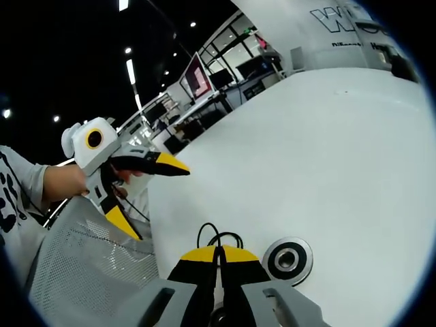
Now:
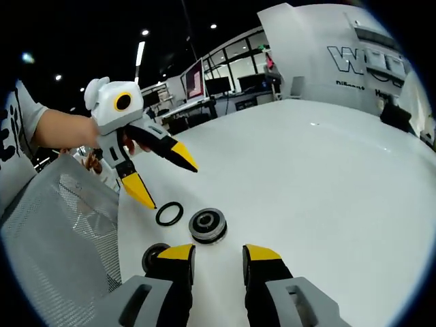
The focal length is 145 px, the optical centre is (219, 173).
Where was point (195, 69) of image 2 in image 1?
[193, 66]
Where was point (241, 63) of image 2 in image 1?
[233, 51]
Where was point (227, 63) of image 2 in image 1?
[220, 55]
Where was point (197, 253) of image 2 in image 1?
hidden
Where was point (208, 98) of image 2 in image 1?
[217, 92]
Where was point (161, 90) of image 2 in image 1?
[164, 100]
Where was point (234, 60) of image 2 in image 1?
[226, 51]
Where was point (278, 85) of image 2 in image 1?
[279, 62]
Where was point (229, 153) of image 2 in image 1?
[271, 147]
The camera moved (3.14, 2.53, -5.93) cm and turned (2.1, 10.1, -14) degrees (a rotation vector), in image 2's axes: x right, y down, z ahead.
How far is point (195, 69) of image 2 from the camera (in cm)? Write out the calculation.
Same point in image 1: (193, 66)
Lens distortion: too large to triangulate
Estimated depth ≈ 61.4 cm
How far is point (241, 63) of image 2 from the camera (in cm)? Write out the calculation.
Same point in image 1: (233, 51)
Lens distortion: too large to triangulate
Estimated depth ≈ 257.5 cm
